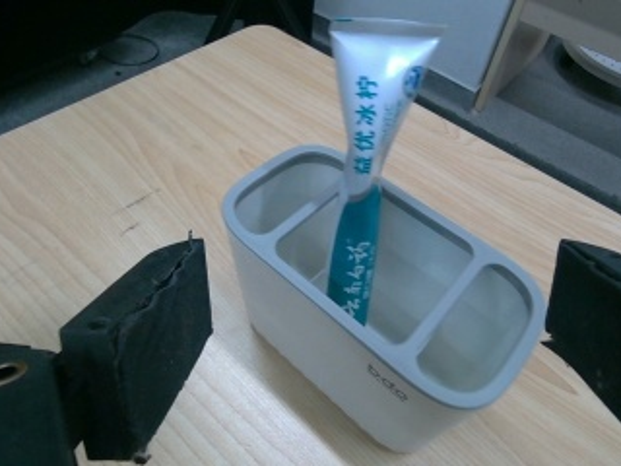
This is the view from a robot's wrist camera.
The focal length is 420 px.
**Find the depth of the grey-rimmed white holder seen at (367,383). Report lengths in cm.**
approx. 19 centimeters

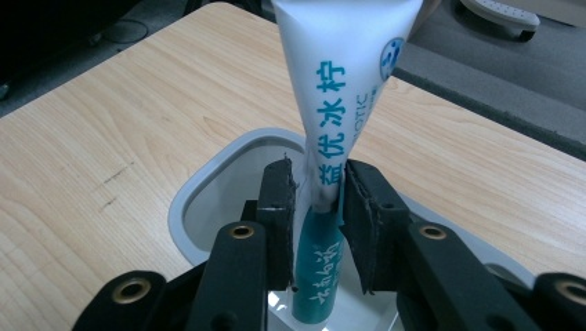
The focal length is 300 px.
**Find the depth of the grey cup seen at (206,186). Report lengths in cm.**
approx. 14 centimeters

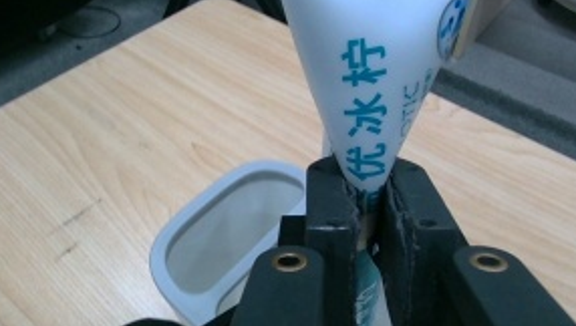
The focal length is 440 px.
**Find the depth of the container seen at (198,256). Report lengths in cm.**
approx. 20 centimeters

